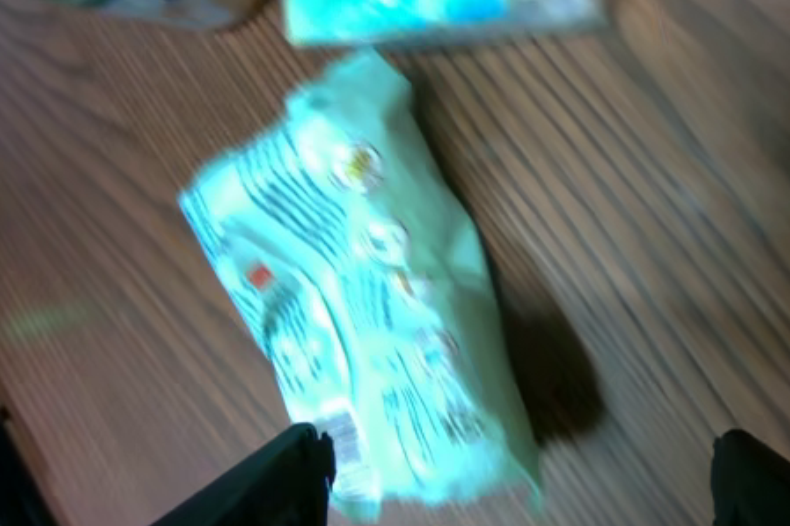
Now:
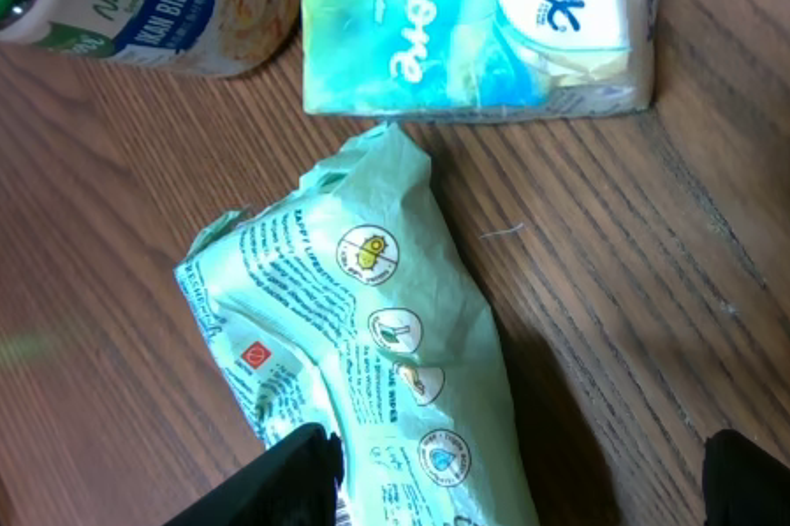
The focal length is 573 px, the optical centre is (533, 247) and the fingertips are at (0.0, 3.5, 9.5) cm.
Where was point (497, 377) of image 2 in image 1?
[483, 286]
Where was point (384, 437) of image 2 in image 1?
[381, 344]
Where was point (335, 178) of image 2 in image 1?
[323, 102]
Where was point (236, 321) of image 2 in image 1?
[239, 243]
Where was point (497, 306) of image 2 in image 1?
[481, 224]
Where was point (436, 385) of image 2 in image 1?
[425, 290]
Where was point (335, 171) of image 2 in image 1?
[322, 96]
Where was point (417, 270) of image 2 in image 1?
[402, 184]
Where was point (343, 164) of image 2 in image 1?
[330, 90]
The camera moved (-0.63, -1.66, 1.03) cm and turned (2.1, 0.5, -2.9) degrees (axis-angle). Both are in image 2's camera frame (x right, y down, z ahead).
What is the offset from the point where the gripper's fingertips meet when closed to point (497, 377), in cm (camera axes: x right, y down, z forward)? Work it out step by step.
Same point in image 1: (483, 286)
Lens distortion: small
Without the rotation = (483, 286) rotated by (-2.1, -0.5, 2.9) degrees = (475, 304)
Parallax in y = 304 - 377 = -73 px
Pixels from centre = 304 - 247 = 57 px
Depth = (focal length · move down - pixels from centre · move ahead) / parallax = (573 · (-1.66) - 57 · 1.03) / (-73) = (-951.18 - 58.71) / (-73) = -1009.89 / (-73) = 13.8 cm
Right of the camera = (x - centre x) · depth / focal length = (497 - 533) · 13.8 / 573 = -0.9 cm
Down from the camera = (y - centre y) · depth / focal length = (377 - 247) · 13.8 / 573 = 3.1 cm
From the fingertips = (right, down, depth) - fingertips = (-0.9, 3.1, 13.8) - (0.0, 3.5, 9.5) = (-0.9, -0.4, 4.3) cm
Would the fingertips close on that exact spot? no
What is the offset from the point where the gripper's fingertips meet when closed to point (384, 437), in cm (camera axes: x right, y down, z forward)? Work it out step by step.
Same point in image 1: (381, 344)
Lens distortion: small
Without the rotation = (381, 344) rotated by (-2.1, -0.5, 2.9) degrees = (369, 358)
Parallax in y = 358 - 437 = -79 px
Pixels from centre = 358 - 247 = 111 px
Depth = (focal length · move down - pixels from centre · move ahead) / parallax = (573 · (-1.66) - 111 · 1.03) / (-79) = (-951.18 - 114.33) / (-79) = -1065.51 / (-79) = 13.5 cm
Right of the camera = (x - centre x) · depth / focal length = (384 - 533) · 13.5 / 573 = -3.5 cm
Down from the camera = (y - centre y) · depth / focal length = (437 - 247) · 13.5 / 573 = 4.5 cm
From the fingertips = (right, down, depth) - fingertips = (-3.5, 4.5, 13.5) - (0.0, 3.5, 9.5) = (-3.5, 1.0, 4.0) cm
Would the fingertips close on that exact spot? no
